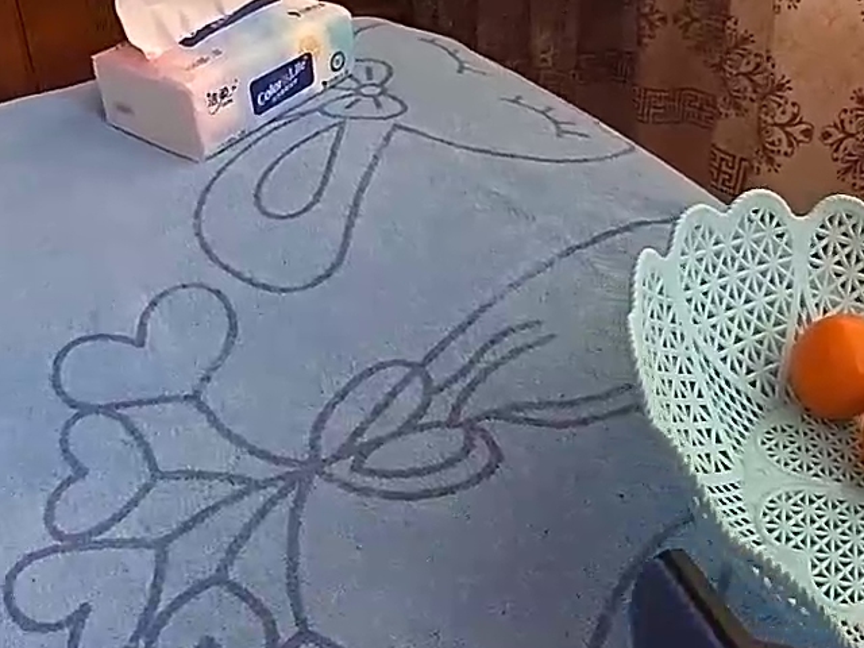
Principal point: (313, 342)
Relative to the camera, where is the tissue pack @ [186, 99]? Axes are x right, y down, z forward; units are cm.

[-6.4, -11.7, 41.1]

